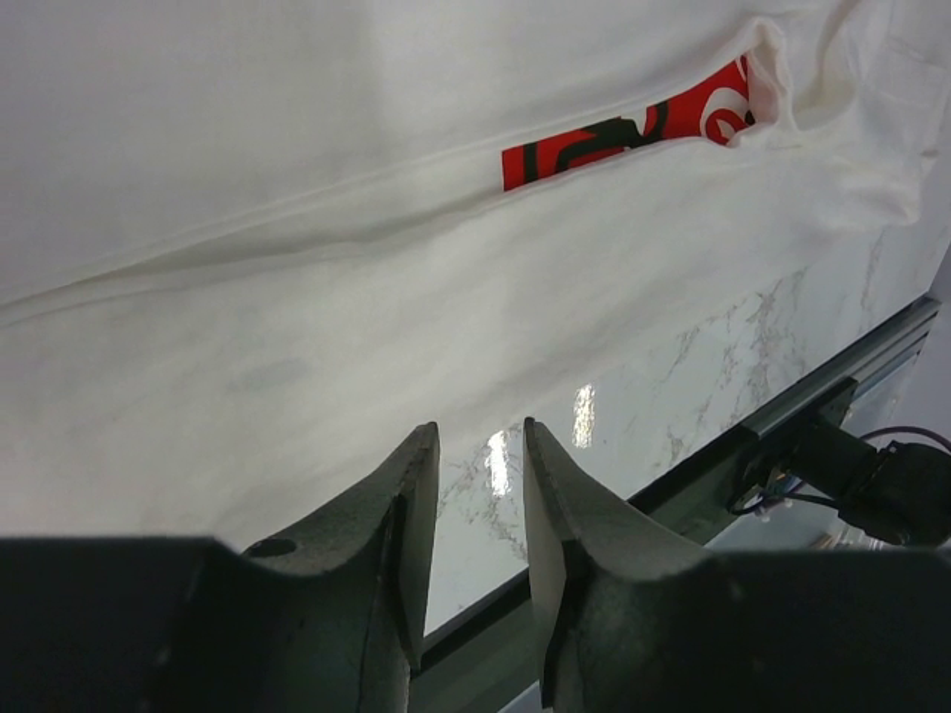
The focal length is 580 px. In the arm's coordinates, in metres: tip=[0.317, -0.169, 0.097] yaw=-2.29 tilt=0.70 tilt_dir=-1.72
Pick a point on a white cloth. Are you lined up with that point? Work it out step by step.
White cloth: at (364, 296)
Spot straight below the gripper: (338, 311)
Offset right in the picture ≈ 0.011 m
Offset up in the picture ≈ 0.003 m
Picture right, in the arm's axes = (cos(yaw), sin(yaw)) = (cos(-2.29), sin(-2.29)) = (-0.659, -0.752)
Picture up, in the arm's axes = (-sin(yaw), cos(yaw)) = (0.752, -0.659)
Move = offset right × picture right + offset up × picture up = 0.011 × (-0.659, -0.752) + 0.003 × (0.752, -0.659) = (-0.005, -0.010) m
New position = tip + move = (0.317, -0.169) + (-0.005, -0.010) = (0.312, -0.179) m
Distance to move = √((-0.005)² + (-0.010)²) = 0.011 m
Lined up (within 0.02 m)? 0.011 < 0.02, so yes
